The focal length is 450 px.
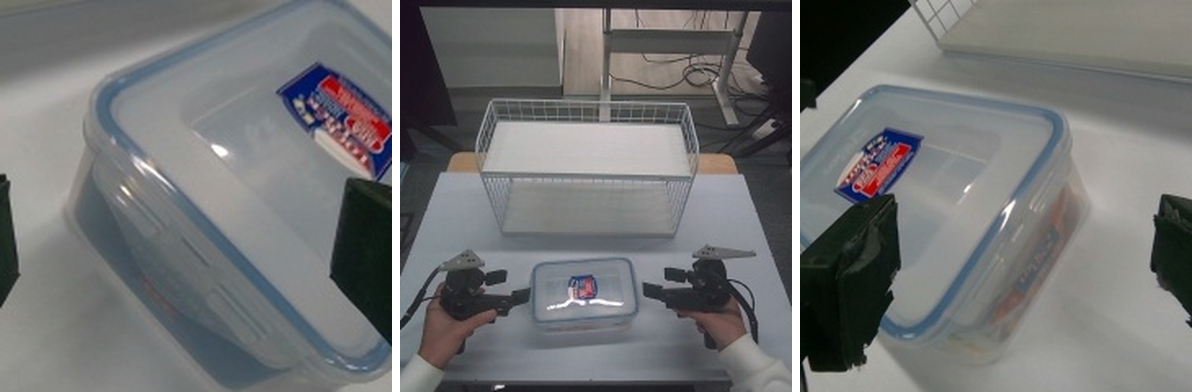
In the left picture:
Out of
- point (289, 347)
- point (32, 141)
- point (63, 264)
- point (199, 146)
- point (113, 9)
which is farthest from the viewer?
point (113, 9)

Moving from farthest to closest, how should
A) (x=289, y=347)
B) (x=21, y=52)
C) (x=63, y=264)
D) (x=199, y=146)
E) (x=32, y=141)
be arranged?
1. (x=21, y=52)
2. (x=32, y=141)
3. (x=63, y=264)
4. (x=199, y=146)
5. (x=289, y=347)

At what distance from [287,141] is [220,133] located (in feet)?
0.096

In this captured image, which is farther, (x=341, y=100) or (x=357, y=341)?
(x=341, y=100)

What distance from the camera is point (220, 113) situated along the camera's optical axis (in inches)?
6.64

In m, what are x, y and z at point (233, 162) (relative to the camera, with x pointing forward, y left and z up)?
(0.159, -0.012, 0.011)

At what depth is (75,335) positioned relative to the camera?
0.163 meters

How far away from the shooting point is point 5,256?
9.7cm

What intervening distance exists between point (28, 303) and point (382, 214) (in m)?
0.125

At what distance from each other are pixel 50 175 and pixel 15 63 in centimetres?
7.2

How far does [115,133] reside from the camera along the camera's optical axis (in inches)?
5.50

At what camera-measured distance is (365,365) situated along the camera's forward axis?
131 millimetres

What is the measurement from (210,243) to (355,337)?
52 millimetres

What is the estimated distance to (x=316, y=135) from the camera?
0.187 meters

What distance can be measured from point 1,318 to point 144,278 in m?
0.055

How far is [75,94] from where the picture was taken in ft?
0.768

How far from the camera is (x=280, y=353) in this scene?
136mm

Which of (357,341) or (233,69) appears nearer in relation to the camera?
(357,341)

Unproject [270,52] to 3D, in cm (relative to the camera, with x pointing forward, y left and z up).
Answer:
(20.2, -3.1, 6.2)

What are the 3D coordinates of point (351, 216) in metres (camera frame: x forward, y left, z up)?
(0.103, -0.034, -0.005)

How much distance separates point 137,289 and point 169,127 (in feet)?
0.229

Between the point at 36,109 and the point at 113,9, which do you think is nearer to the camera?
the point at 36,109

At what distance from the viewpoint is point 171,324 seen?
0.593ft
